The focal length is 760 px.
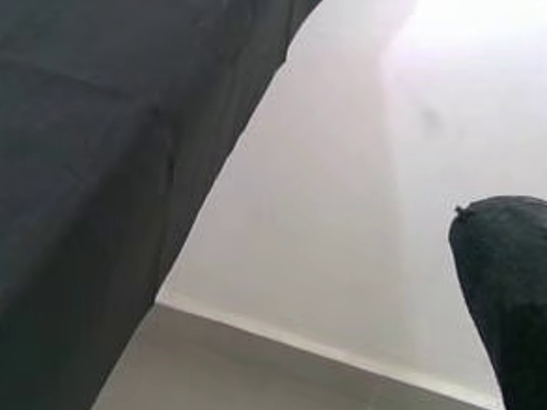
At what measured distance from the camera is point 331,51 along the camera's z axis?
2.423ft

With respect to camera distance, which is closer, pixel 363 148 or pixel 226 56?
pixel 226 56

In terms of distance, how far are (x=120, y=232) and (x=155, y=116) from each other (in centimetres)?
4.7

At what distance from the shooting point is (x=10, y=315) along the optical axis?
0.194m

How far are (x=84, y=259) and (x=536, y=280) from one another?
0.171 meters

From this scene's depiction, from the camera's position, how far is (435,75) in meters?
0.731

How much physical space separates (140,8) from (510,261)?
272mm

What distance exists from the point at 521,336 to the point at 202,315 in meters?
0.893

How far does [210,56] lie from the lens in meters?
0.324

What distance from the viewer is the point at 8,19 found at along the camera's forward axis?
0.298m

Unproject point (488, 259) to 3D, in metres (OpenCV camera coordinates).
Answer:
(0.025, 0.007, 0.096)

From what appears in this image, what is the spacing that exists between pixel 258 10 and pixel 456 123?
0.402 meters

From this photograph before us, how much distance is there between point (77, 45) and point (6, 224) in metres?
0.108

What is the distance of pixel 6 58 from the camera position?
0.904 ft

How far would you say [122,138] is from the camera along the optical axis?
0.843 ft

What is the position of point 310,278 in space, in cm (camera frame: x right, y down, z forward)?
(3.9, 8.2, 87.2)

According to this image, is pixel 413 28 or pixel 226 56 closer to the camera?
pixel 226 56

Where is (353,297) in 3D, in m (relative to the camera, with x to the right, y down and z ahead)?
(0.086, 0.102, 0.871)

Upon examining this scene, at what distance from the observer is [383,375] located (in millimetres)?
944

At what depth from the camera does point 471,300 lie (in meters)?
0.103
